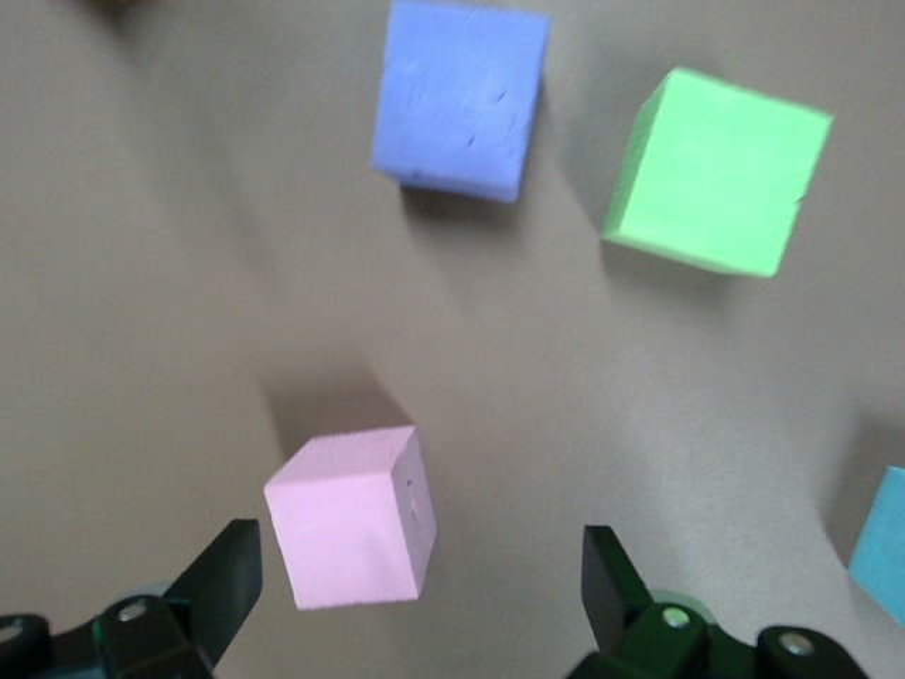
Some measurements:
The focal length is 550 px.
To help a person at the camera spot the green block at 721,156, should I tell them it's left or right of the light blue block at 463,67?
right

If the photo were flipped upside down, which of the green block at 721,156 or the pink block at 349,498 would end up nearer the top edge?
the pink block

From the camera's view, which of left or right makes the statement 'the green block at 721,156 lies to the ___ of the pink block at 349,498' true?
right

